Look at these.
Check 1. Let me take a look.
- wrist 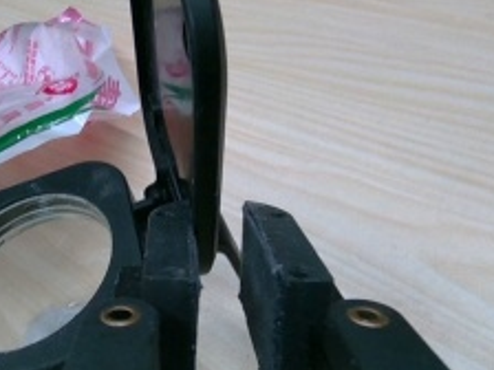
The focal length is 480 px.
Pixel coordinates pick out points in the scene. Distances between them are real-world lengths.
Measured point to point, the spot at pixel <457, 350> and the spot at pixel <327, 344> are 13.9 centimetres apart.
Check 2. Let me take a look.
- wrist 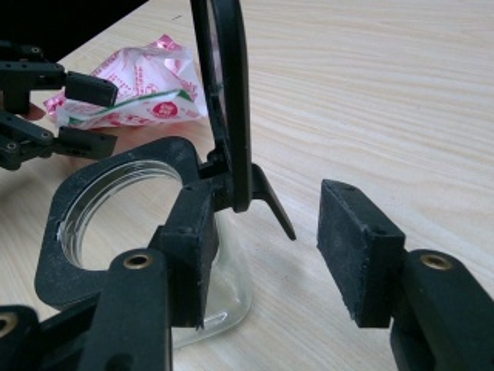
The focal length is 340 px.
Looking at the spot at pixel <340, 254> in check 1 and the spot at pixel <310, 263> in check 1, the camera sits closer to the spot at pixel <310, 263> in check 1.
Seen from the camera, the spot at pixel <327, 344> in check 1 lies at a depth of 7.3 centimetres.
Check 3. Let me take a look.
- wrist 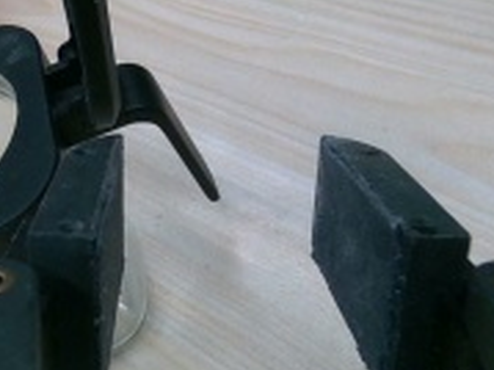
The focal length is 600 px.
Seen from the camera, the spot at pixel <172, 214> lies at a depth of 21.6 centimetres.
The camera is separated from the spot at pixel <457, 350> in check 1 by 18.9 centimetres.
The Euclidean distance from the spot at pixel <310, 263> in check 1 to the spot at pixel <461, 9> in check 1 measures 31.2 centimetres.
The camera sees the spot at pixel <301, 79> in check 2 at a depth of 30.3 centimetres.
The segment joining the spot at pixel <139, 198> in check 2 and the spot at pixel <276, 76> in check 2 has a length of 16.8 centimetres.
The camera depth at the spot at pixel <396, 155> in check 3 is 21.7 centimetres.
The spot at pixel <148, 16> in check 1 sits 12.4 centimetres from the camera.
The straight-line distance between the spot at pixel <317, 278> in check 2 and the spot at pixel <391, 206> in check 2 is 6.4 centimetres.
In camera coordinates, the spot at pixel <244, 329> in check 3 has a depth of 18.8 centimetres.
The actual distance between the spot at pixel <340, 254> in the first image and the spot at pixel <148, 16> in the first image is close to 14.1 centimetres.
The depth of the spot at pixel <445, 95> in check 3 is 23.0 centimetres.
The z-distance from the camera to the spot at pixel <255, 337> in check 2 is 17.5 centimetres.
